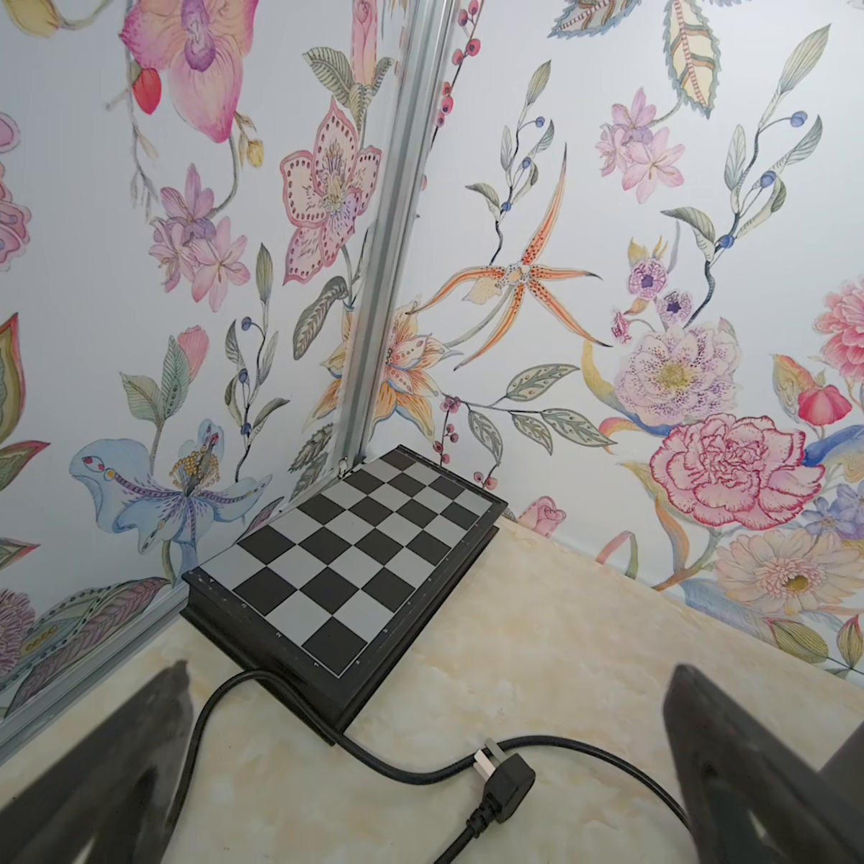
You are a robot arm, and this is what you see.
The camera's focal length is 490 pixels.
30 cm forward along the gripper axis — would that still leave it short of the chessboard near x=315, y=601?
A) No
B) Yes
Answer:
A
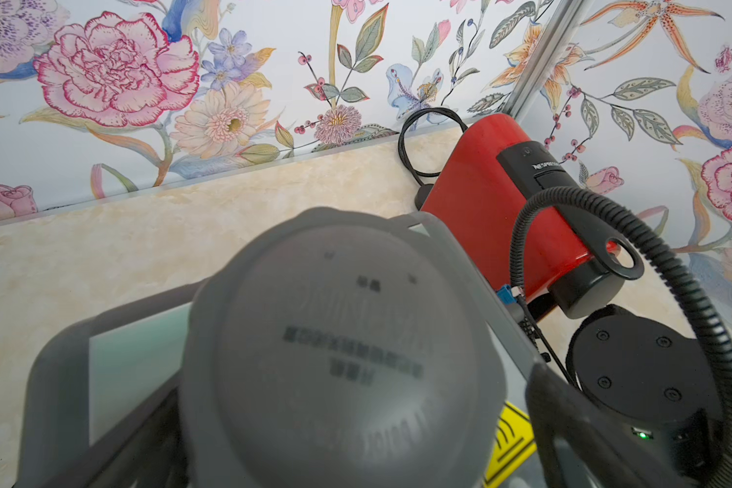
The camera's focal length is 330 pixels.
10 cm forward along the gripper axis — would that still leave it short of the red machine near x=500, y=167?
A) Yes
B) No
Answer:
A
